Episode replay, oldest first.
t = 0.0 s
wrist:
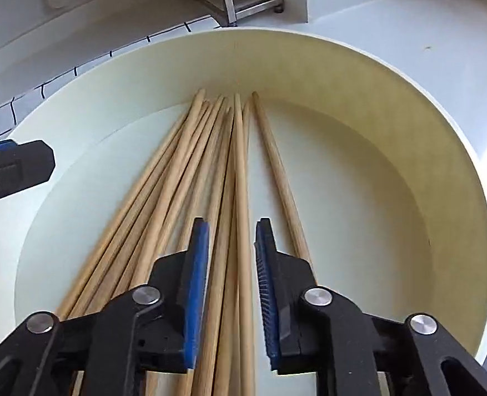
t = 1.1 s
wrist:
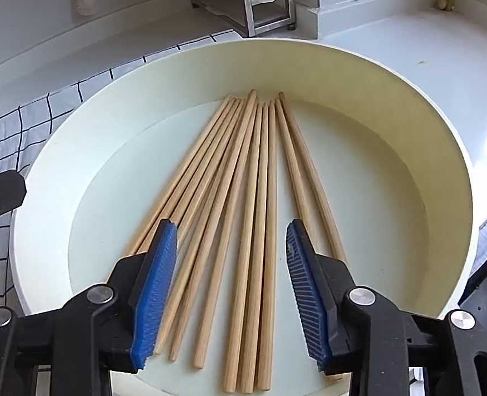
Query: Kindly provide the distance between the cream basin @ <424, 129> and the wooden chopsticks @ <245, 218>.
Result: Straight line: 14.1 centimetres.
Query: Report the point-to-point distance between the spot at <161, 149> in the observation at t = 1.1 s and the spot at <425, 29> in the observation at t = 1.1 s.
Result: That's roughly 44.9 centimetres.
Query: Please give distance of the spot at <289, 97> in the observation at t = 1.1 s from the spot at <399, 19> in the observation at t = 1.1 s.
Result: They're about 32.4 centimetres apart.
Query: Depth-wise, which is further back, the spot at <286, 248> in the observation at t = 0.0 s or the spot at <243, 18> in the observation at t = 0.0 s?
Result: The more distant is the spot at <243, 18> in the observation at t = 0.0 s.
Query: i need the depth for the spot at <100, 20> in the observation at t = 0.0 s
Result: 48.0 centimetres.
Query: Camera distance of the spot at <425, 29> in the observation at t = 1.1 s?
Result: Maybe 43.6 centimetres.
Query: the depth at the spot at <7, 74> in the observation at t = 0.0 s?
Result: The depth is 44.0 centimetres.
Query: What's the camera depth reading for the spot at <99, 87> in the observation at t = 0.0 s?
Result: 23.4 centimetres, roughly.
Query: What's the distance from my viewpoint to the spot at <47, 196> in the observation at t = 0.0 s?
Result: That's 23.5 centimetres.
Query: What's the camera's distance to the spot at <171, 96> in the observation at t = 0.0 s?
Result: That's 26.4 centimetres.
